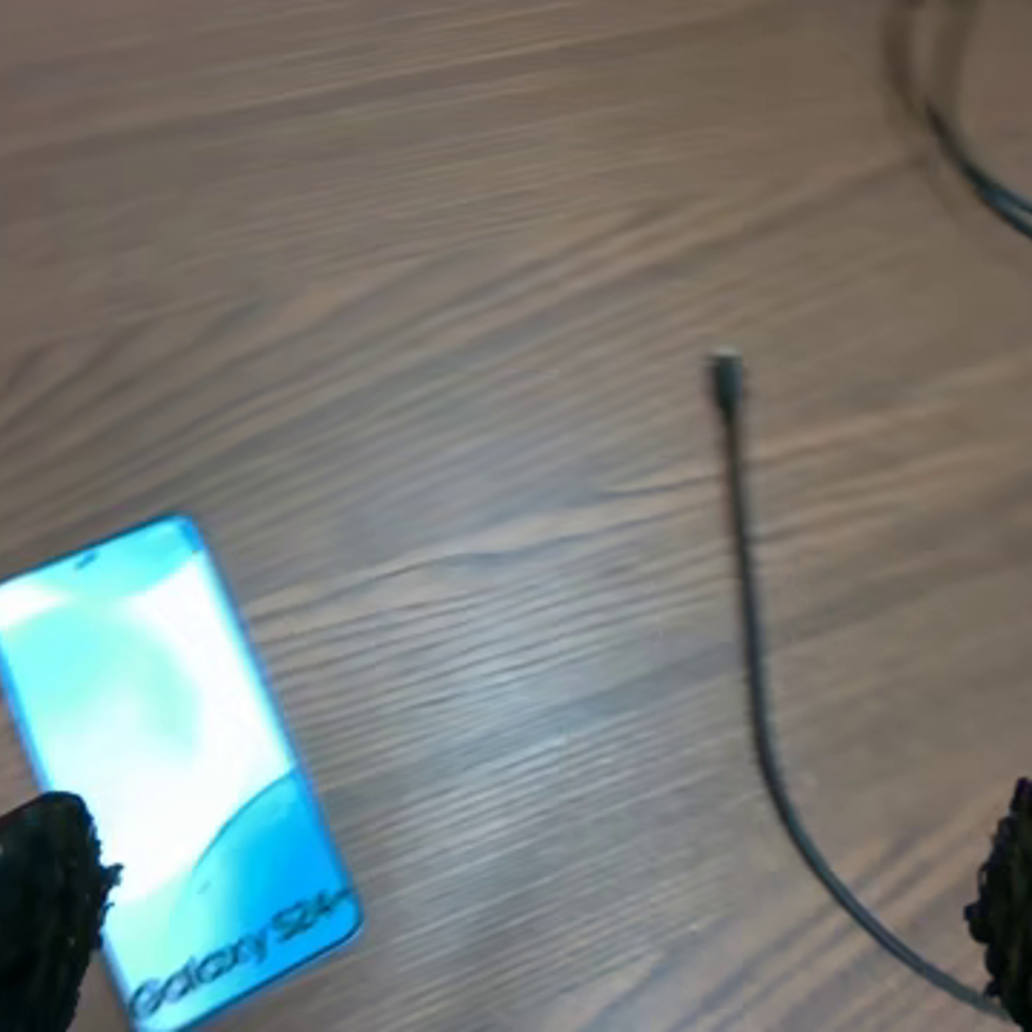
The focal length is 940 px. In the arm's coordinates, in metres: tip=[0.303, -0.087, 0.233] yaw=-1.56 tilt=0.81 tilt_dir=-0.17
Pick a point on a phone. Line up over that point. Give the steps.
Phone: pixel (147, 718)
Where the gripper would land: (420, 843)
Offset right in the picture ≈ -0.093 m
Offset up in the picture ≈ 0.038 m
Picture right, in the arm's axes = (cos(yaw), sin(yaw)) = (cos(-1.56), sin(-1.56)) = (0.011, -1.000)
Picture up, in the arm's axes = (-sin(yaw), cos(yaw)) = (1.000, 0.011)
Move = offset right × picture right + offset up × picture up = -0.093 × (0.011, -1.000) + 0.038 × (1.000, 0.011) = (0.037, 0.093) m
Target = tip + move = (0.303, -0.087) + (0.037, 0.093) = (0.340, 0.006) m
Distance to move = √(0.037² + 0.093²) = 0.100 m
Lined up before the move (within 0.02 m)? 0.100 ≥ 0.02, so no
